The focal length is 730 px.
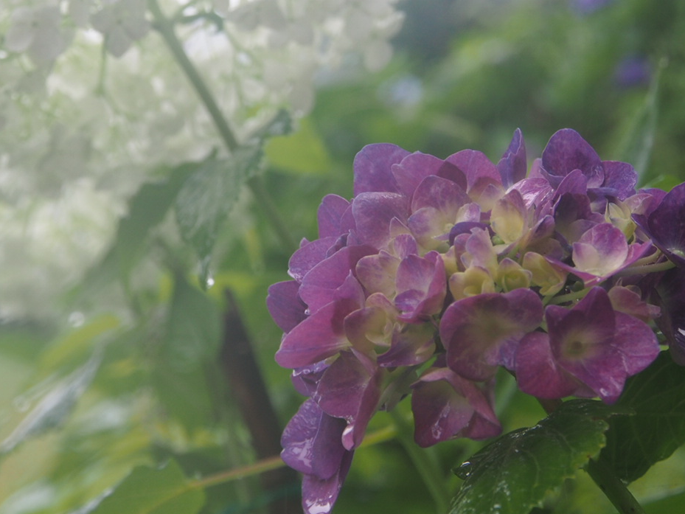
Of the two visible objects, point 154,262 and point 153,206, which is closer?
point 153,206

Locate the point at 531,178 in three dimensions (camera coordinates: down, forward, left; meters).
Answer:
(-0.02, 0.21, -0.05)

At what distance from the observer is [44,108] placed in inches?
16.1

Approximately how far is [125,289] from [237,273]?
0.16 meters

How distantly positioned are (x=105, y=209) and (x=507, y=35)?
1367 mm

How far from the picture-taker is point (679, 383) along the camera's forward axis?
0.76 feet

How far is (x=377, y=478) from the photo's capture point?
30.7 inches

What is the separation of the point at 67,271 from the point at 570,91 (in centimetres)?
112

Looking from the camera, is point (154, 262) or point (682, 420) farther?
point (154, 262)

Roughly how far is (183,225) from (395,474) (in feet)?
1.55

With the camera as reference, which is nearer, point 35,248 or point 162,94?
point 162,94

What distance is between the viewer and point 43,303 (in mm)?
598

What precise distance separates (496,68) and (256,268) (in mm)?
1147

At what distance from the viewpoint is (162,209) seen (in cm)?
42

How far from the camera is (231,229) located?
55 cm

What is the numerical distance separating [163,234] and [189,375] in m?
0.11

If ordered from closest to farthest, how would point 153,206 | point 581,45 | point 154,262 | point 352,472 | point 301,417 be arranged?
point 301,417, point 153,206, point 154,262, point 352,472, point 581,45

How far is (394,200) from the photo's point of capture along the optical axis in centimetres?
21

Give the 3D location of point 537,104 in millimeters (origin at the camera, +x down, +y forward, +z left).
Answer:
(-336, 1643, -429)

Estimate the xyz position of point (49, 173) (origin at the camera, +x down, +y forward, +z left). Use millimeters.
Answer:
(-48, 411, 168)

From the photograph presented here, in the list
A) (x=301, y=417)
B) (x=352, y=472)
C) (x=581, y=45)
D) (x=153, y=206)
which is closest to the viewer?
(x=301, y=417)

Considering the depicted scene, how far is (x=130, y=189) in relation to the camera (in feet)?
1.45

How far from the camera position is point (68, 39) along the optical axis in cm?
36
